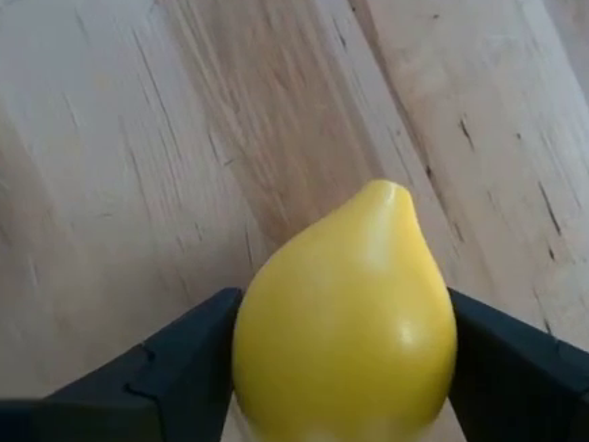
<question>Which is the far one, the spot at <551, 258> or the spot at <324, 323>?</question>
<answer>the spot at <551, 258></answer>
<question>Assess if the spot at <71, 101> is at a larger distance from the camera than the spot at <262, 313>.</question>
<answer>yep</answer>
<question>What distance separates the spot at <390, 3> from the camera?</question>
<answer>11.0 cm</answer>
